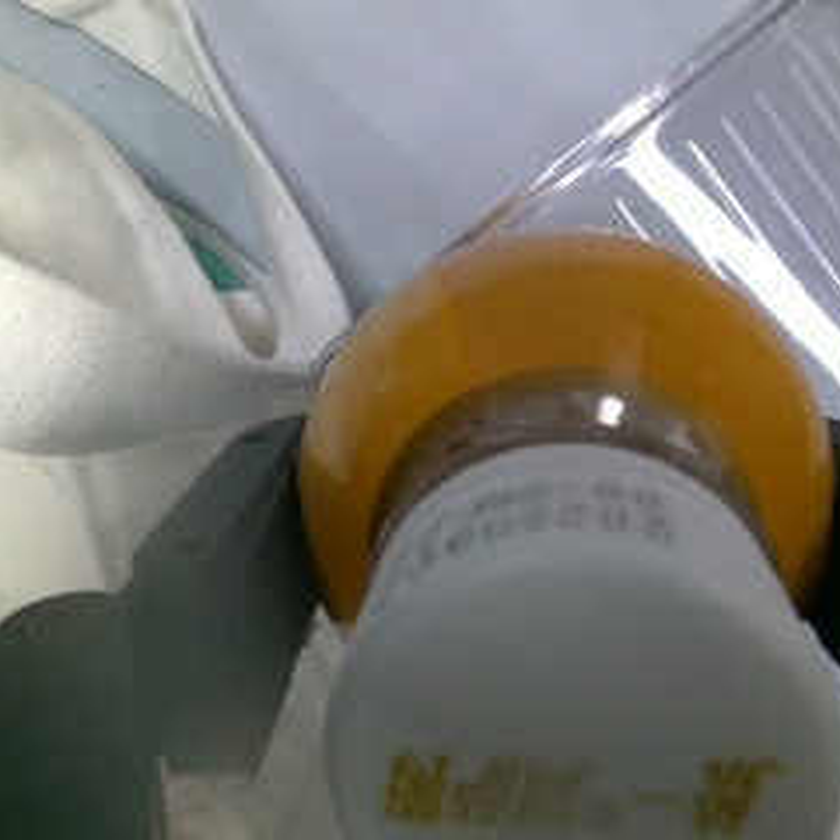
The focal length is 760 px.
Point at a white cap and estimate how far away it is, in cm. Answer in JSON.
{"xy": [582, 691], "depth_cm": 5.4}
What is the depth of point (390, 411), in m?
0.08
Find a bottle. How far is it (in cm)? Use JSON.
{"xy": [568, 467], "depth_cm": 6.5}
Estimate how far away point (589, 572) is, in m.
0.05
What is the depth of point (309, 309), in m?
0.17
